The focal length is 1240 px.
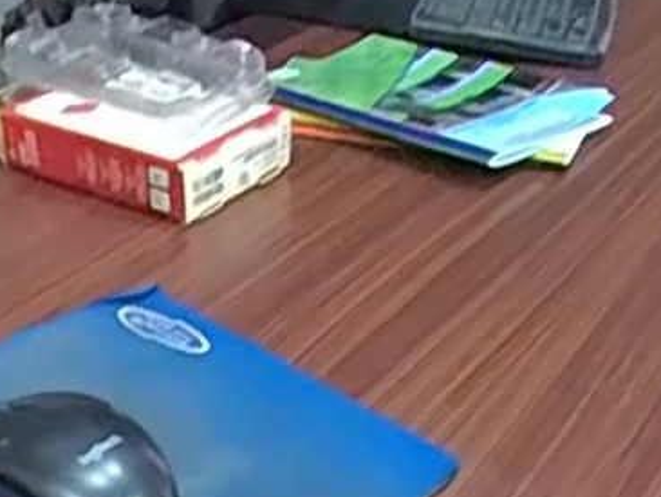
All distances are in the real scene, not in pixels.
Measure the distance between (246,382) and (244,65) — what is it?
0.878 feet

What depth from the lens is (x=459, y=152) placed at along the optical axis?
770 mm

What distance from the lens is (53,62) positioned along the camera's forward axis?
2.407 feet

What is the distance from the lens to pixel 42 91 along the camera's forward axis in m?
0.744

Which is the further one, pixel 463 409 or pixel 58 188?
pixel 58 188

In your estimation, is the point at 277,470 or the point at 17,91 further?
the point at 17,91

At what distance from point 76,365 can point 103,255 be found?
16.2cm

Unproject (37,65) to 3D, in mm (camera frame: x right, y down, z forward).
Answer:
(-174, -108, 736)

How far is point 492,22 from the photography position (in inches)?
39.17

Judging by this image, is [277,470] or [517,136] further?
[517,136]

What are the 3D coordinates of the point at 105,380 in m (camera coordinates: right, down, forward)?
(-0.101, 0.059, 0.550)

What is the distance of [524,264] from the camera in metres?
0.602

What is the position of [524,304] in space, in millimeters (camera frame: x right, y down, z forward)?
(93, 27, 606)

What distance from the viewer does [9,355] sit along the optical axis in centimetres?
56.7

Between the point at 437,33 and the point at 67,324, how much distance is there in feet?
1.590

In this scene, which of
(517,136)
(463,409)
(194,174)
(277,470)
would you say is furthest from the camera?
(517,136)

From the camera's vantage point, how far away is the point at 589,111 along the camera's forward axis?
859 mm

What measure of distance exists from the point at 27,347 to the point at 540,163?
36.2 cm

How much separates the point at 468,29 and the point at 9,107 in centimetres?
38.6

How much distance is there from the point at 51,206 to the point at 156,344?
0.596ft

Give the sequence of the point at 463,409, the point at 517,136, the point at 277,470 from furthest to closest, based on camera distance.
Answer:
the point at 517,136 → the point at 463,409 → the point at 277,470

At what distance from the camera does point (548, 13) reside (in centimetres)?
102.6

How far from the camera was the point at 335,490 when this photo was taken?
1.583 feet
